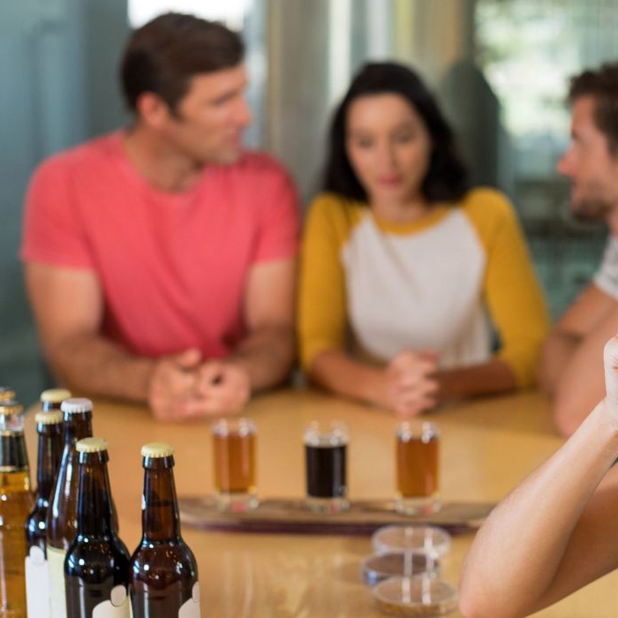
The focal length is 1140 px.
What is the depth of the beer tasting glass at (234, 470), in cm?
175.6
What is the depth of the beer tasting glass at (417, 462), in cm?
174.9
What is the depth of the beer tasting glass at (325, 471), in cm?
173.9
